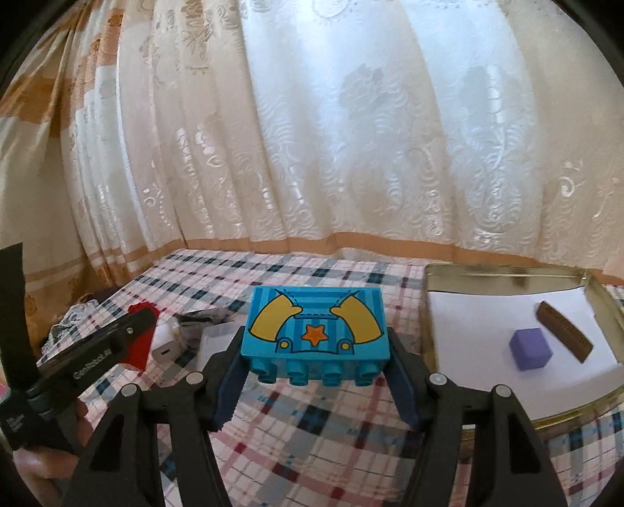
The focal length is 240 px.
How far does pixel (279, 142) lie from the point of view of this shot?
Approximately 31.7 cm
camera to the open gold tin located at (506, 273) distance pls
Approximately 22.8 cm
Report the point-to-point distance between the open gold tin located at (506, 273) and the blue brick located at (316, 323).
Approximately 27.1 cm
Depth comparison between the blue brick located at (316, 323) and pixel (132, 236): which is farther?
Pixel (132, 236)
